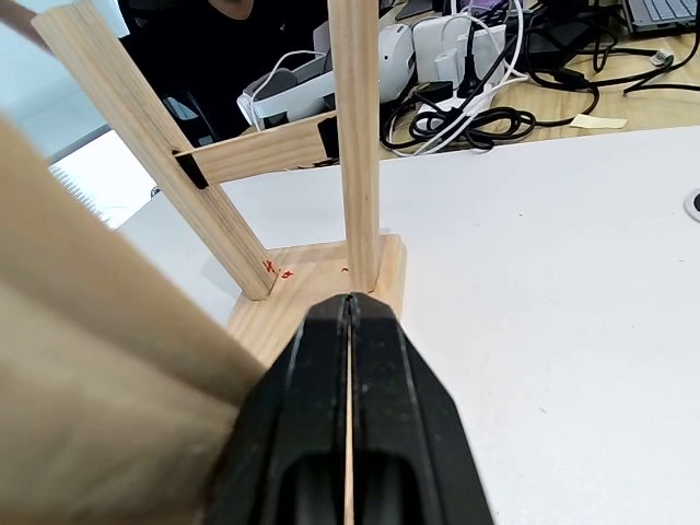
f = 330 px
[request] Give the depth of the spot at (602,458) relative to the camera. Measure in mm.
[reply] Somewhere near 156 millimetres.
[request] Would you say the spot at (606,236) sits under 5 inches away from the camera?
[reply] No
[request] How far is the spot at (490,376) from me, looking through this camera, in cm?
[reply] Looks like 19.9 centimetres.
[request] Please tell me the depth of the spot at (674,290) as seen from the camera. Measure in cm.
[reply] Estimated at 20.1 centimetres.
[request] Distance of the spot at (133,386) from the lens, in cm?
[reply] Estimated at 6.2 centimetres.
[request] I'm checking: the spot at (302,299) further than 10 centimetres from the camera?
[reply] Yes
